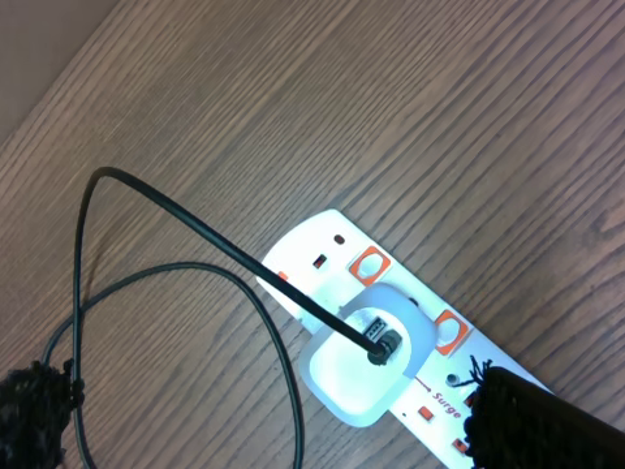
In the real scene, the surface at <43, 179> and the surface at <241, 173> are separated by 7.0 inches, point to point.
The z-distance from the camera to the surface at <241, 173> is 11.7 inches.
The surface at <443, 407> lies at roughly 8.9 inches from the camera.
Out of the surface at <511, 400> and the surface at <358, 325>, closest to the camera is the surface at <511, 400>.
The range from the camera to the surface at <43, 179> is 13.1 inches.
The Euclidean distance from the surface at <511, 400> to the surface at <206, 51> measures 12.2 inches.
